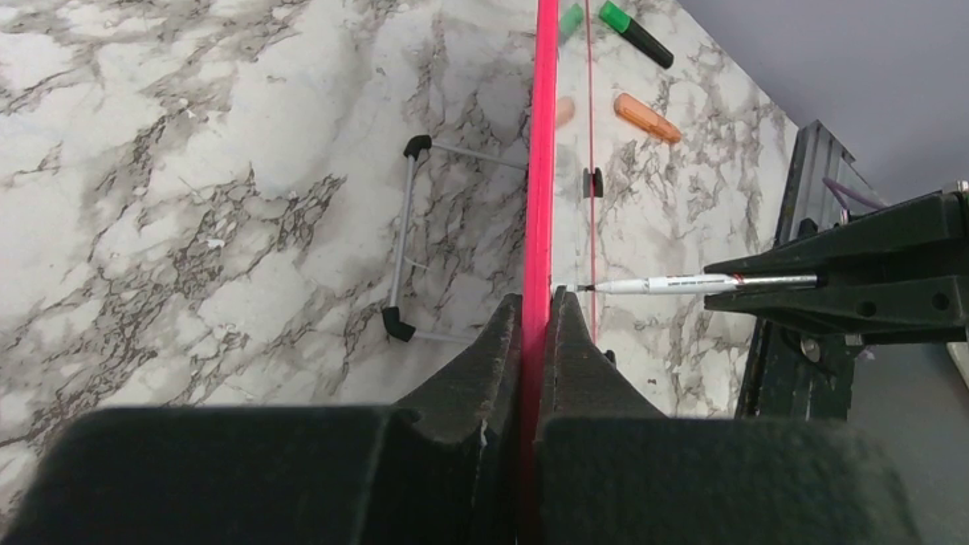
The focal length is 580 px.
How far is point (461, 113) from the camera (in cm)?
47.3
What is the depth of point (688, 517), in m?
0.030
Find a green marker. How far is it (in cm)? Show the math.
Pixel: (613, 15)
Opposite edges: (601, 6), (671, 64)
Size in pixels = √((671 - 601)² + (64 - 6)²) = 91 px
Real size ≈ 10.5 cm
Distance = focal length · real size / size in pixels = 580 · 10.5 / 91 = 66.9 cm
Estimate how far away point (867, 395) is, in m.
0.640
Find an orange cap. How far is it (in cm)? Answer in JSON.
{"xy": [632, 110], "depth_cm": 59.1}
